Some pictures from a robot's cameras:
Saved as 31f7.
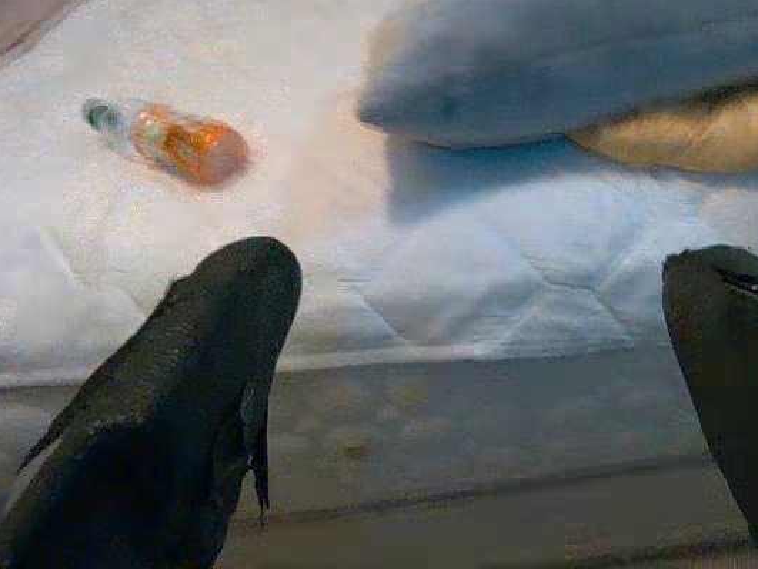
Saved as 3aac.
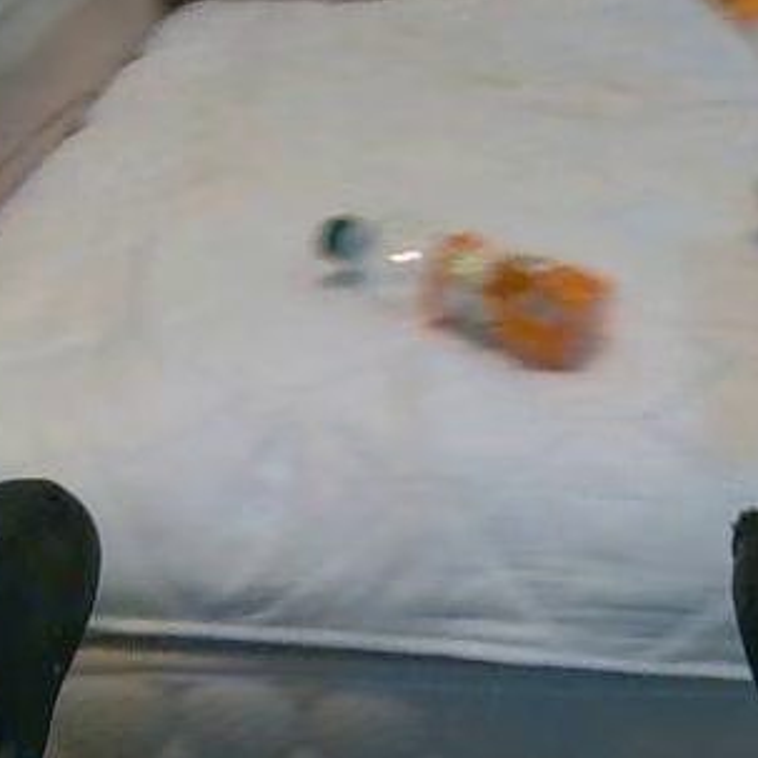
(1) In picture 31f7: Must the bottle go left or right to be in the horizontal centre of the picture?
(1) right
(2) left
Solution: (1)
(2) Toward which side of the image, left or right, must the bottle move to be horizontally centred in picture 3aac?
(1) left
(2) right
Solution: (1)
